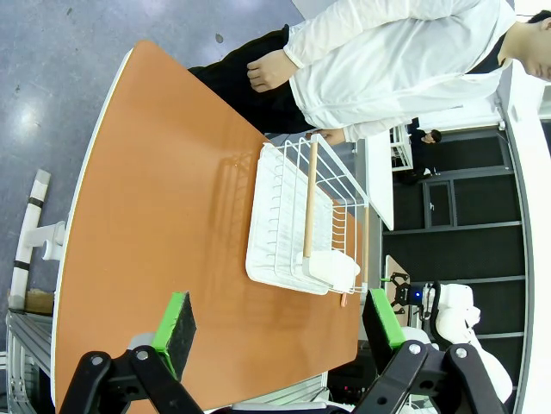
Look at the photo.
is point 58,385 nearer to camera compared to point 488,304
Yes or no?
yes

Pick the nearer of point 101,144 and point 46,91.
Of point 101,144 and point 46,91, the one in front from the camera's view is point 101,144.

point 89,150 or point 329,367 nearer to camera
Between point 89,150 and point 329,367, the one that comes first in depth is point 89,150.

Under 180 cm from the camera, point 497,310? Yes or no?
no

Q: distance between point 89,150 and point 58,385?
Measured in 3D, the distance from point 89,150 to point 58,385 is 30.6 cm.

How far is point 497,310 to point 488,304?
Taking depth into account, point 497,310 and point 488,304 are 16.1 cm apart.

